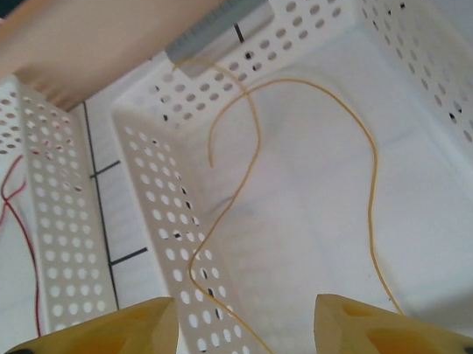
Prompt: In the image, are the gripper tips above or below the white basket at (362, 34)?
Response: below

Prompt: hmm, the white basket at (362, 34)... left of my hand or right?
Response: right

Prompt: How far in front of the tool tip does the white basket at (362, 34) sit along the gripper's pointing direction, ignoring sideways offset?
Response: 22.3 cm

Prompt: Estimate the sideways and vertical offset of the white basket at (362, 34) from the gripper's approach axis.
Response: right 9.3 cm / up 5.9 cm

